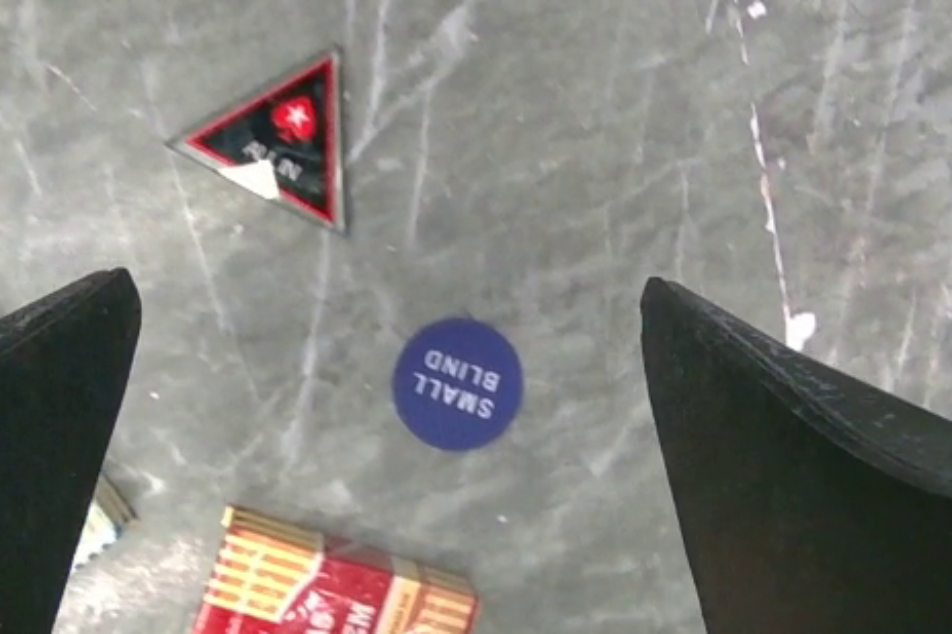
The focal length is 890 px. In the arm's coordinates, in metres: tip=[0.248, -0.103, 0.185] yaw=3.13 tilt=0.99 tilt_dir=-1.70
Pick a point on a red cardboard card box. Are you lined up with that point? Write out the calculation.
Red cardboard card box: pixel (323, 620)
Spot straight below the gripper: (325, 280)
Offset right in the picture ≈ 0.000 m
Offset up in the picture ≈ -0.114 m
Picture right, in the arm's axes = (cos(yaw), sin(yaw)) = (cos(3.13), sin(3.13)) = (-1.000, 0.012)
Picture up, in the arm's axes = (-sin(yaw), cos(yaw)) = (-0.012, -1.000)
Move = offset right × picture right + offset up × picture up = 0.000 × (-1.000, 0.012) + (-0.114) × (-0.012, -1.000) = (0.001, 0.114) m
Target = tip + move = (0.248, -0.103) + (0.001, 0.114) = (0.249, 0.011) m
Length of the move = √(0.001² + 0.114²) = 0.114 m
Lined up (within 0.02 m)? 0.114 ≥ 0.02, so no
